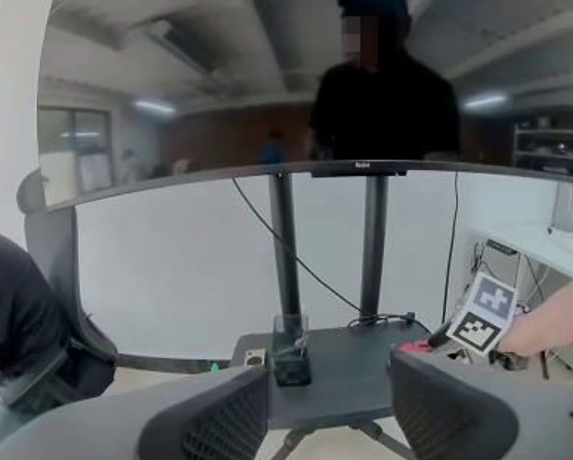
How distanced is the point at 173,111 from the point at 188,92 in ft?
0.111

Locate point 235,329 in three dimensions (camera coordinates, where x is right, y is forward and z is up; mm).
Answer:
(-259, 1029, -476)

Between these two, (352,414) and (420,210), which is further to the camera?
(420,210)

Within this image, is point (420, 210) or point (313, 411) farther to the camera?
point (420, 210)

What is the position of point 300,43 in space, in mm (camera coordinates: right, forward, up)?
(9, 255, 250)

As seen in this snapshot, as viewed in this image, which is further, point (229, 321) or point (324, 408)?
point (229, 321)

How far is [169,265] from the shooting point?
0.969 metres

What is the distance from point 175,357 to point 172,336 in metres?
0.156

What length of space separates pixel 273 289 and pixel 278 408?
62.4 cm

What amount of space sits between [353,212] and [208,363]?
1078 millimetres

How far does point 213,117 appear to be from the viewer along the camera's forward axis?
294mm

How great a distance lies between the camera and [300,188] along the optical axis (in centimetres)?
85.1

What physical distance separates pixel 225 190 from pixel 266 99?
62.8 cm

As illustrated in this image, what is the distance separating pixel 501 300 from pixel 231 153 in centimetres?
41.6

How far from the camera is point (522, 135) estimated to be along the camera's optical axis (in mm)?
241

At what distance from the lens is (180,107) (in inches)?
11.53

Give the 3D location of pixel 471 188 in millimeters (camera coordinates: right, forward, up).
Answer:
(813, 783, 204)

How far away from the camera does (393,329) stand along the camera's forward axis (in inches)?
19.38

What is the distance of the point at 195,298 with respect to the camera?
1.001 metres

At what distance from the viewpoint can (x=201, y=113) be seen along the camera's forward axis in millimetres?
293

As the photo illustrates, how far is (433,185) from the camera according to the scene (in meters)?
0.795
